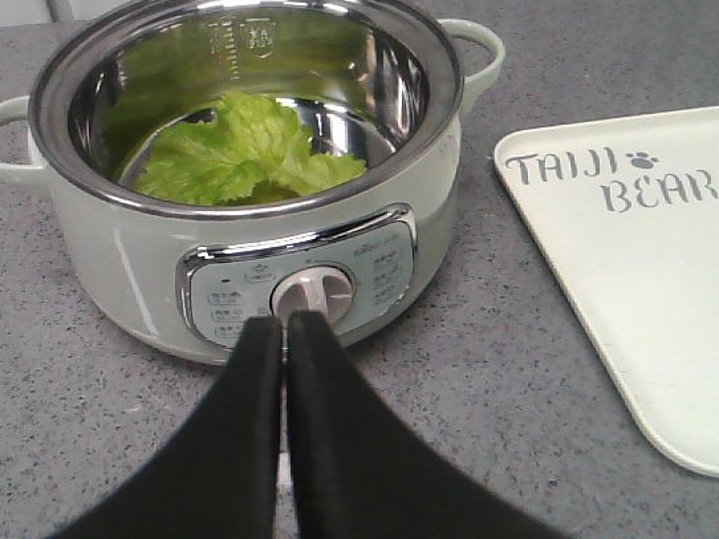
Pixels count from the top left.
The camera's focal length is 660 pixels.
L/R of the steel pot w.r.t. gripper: right
